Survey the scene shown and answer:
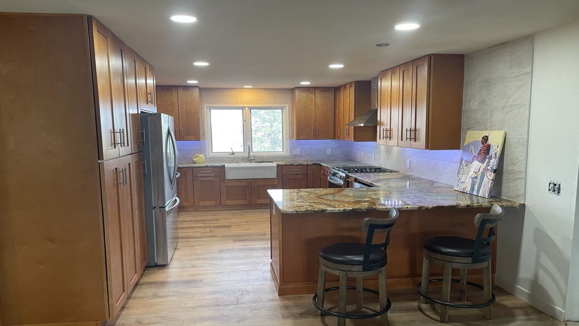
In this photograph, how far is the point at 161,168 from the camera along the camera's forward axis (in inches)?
136

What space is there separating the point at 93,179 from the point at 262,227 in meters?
2.98

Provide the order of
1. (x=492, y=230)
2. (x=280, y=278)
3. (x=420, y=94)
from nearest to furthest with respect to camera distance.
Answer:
1. (x=492, y=230)
2. (x=280, y=278)
3. (x=420, y=94)

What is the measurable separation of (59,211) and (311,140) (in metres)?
4.80

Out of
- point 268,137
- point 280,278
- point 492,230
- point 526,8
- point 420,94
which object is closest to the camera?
point 526,8

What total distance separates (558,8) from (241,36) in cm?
207

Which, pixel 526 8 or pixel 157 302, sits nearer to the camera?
pixel 526 8

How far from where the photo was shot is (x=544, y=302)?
2646 mm

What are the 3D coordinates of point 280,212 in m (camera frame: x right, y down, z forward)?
(-0.07, 0.42, 2.90)

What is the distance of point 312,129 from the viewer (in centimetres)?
630

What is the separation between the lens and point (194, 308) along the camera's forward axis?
2.77 meters

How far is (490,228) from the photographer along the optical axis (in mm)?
2467

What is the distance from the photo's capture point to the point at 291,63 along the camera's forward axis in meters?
3.82

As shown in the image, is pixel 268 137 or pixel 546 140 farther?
pixel 268 137

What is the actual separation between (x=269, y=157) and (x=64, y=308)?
4494 millimetres

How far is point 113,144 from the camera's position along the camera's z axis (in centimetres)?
254

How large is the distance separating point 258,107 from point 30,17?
447 cm

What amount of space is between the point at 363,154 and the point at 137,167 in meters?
3.90

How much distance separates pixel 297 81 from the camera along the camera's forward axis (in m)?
5.46

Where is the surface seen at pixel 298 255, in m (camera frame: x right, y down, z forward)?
(0.08, 0.79, 2.97)

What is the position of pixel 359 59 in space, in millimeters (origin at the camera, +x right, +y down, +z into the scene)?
(732, -1078, 3625)

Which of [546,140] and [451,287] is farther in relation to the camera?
[451,287]

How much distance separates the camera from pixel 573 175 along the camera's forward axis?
240 cm
